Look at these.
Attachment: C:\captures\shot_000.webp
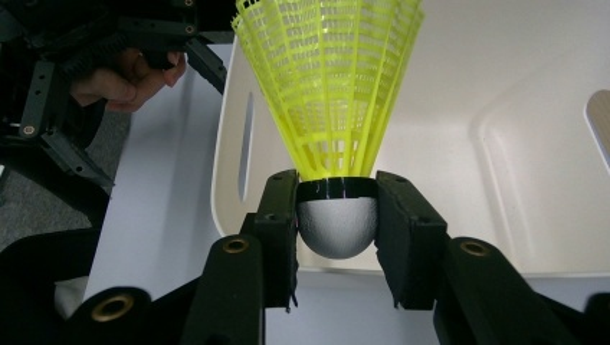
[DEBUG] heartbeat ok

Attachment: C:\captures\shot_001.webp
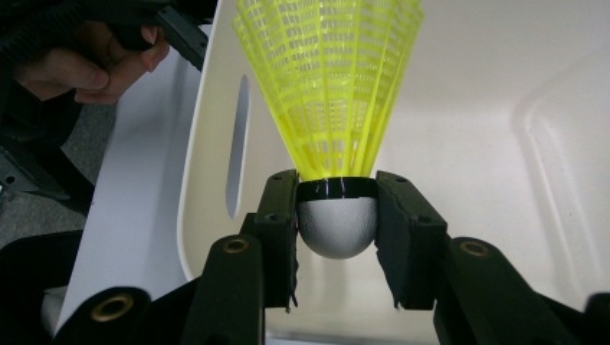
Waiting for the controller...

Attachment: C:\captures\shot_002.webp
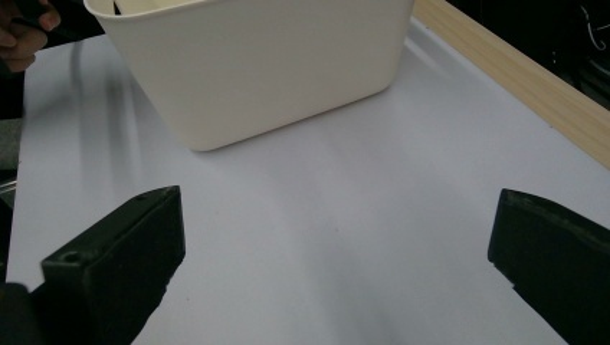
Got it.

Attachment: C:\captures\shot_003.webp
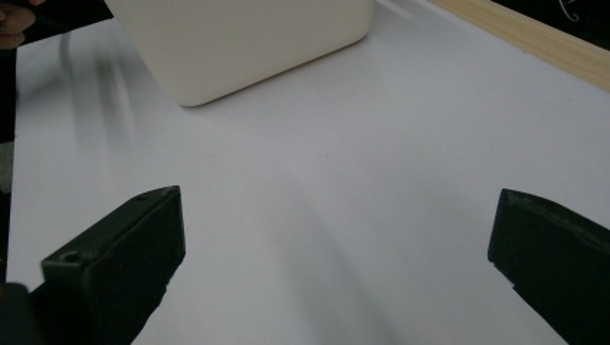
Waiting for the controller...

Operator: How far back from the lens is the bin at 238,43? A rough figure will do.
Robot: around 29 centimeters
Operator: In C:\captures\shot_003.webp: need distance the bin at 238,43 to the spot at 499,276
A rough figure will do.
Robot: around 27 centimeters
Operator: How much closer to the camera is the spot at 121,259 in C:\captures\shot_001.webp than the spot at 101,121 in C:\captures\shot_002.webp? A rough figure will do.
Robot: 10 centimeters
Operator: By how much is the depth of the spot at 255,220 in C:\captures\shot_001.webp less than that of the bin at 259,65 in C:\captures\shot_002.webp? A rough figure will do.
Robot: 17 centimeters
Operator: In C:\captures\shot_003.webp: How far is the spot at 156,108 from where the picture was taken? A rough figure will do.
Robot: around 33 centimeters
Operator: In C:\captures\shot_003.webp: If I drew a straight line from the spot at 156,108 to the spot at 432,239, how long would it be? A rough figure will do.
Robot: around 30 centimeters
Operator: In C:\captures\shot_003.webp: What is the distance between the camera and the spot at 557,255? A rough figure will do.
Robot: around 7 centimeters
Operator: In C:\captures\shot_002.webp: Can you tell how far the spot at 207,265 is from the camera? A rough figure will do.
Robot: around 25 centimeters
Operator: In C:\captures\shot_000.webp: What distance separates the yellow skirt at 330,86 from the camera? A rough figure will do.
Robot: around 9 centimeters
